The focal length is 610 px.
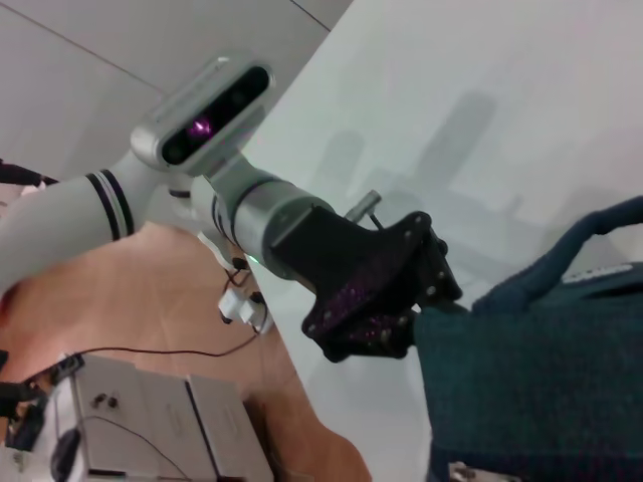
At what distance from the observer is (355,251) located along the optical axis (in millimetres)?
332

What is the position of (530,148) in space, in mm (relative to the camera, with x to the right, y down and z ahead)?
(168, -80, 507)

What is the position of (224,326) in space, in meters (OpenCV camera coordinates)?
(-0.339, 0.270, 1.992)

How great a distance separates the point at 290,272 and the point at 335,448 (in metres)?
1.23

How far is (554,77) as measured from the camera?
517mm

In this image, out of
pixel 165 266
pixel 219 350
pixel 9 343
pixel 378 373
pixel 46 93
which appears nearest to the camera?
pixel 378 373

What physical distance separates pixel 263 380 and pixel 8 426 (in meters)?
0.66

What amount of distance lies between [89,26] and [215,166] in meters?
0.99

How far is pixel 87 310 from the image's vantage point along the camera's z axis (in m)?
2.75

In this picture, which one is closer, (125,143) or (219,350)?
(125,143)

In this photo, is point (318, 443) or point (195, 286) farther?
point (195, 286)

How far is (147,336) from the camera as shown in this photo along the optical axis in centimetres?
231.3

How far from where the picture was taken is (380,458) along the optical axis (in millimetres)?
500

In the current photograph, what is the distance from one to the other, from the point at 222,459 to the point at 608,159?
128.4cm

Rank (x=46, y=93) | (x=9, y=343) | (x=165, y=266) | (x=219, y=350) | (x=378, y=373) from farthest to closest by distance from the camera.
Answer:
(x=9, y=343) > (x=165, y=266) > (x=219, y=350) > (x=46, y=93) > (x=378, y=373)

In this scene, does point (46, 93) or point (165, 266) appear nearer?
point (46, 93)

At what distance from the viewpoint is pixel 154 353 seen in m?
2.23

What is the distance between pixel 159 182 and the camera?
20.33 inches

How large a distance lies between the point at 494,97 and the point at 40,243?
401 mm

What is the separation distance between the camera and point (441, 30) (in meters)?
0.64

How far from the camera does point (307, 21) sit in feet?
4.56

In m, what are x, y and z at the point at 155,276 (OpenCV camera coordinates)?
(-0.692, 0.129, 2.441)

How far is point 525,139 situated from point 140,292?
2.19 metres
